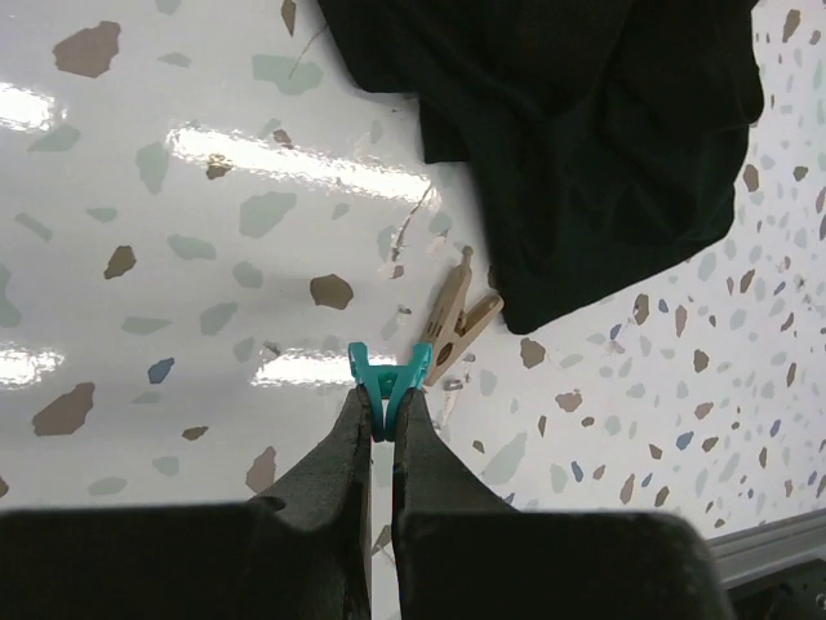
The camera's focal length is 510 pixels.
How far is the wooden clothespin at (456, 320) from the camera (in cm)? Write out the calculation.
True size ≈ 2.5 cm
Edge pixels: (434, 307), (478, 334)
Size in the image = √((478 - 434)² + (334 - 307)²) = 52 px
Distance = focal length · true size / size in the image = 510 · 2.5 / 52 = 24.5 cm
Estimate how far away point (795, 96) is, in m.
0.35
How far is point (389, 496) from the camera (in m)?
0.07
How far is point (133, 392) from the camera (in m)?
0.18
